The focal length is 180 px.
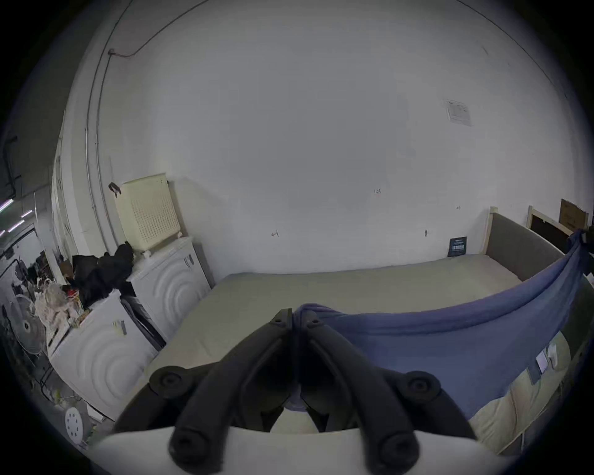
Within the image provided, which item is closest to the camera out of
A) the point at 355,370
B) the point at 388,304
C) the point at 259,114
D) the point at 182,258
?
the point at 355,370

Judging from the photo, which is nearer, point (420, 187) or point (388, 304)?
point (388, 304)

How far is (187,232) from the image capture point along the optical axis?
120.8 cm

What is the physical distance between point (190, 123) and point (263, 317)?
1286 mm

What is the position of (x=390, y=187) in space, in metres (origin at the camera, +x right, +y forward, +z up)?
(0.520, 0.872, 0.287)

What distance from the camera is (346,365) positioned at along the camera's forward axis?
2.19 inches

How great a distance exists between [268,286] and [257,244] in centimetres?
29.5

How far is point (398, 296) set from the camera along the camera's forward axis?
745mm

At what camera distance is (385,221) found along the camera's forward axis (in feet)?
3.113

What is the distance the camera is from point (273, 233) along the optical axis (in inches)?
43.05

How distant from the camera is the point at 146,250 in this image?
0.824m

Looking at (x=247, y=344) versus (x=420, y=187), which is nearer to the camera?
(x=247, y=344)

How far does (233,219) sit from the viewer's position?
3.617 feet

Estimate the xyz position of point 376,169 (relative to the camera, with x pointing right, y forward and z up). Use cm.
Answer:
(43.2, 84.9, 37.9)

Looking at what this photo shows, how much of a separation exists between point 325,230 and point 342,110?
69.5 cm

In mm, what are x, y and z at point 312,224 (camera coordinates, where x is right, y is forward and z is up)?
(89, 1029, 79)

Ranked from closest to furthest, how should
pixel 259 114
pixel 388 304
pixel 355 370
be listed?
pixel 355 370, pixel 388 304, pixel 259 114

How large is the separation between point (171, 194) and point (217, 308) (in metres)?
0.928

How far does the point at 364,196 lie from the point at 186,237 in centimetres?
120.6

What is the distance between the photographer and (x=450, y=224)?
0.869m

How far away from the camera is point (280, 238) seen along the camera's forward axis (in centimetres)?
109.7

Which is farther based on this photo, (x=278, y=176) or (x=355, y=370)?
(x=278, y=176)

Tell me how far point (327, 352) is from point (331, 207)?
95.1 cm
